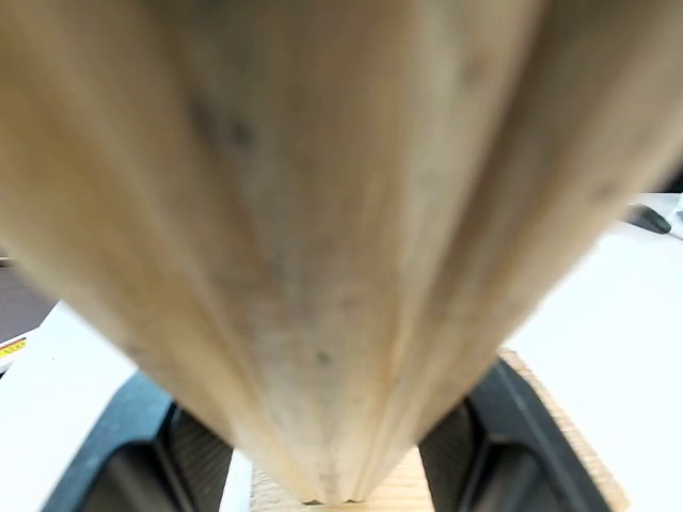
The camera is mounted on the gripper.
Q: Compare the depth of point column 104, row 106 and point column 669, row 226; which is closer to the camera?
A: point column 104, row 106
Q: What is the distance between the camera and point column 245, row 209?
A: approximately 0.048 m
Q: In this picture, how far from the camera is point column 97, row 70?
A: approximately 0.044 m
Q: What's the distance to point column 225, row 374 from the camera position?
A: approximately 0.061 m
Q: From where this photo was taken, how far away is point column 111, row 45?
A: approximately 0.043 m
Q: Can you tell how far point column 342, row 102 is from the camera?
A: approximately 0.044 m
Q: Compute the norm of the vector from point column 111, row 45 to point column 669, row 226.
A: approximately 0.922 m
